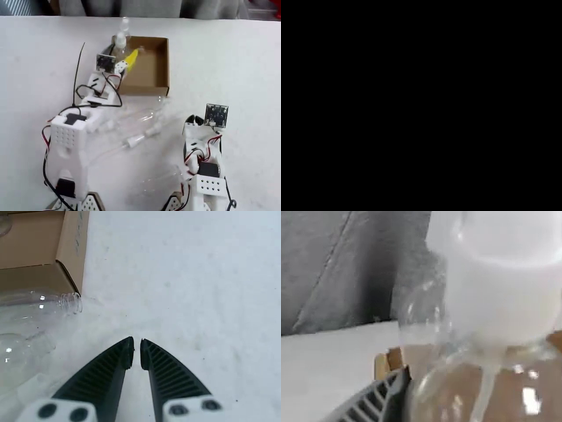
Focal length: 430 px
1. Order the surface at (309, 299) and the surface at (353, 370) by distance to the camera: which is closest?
surface at (353, 370)
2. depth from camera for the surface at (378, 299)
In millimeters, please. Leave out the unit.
394
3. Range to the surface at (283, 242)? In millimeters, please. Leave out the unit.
365
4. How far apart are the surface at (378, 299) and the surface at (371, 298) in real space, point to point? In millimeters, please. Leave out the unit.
6
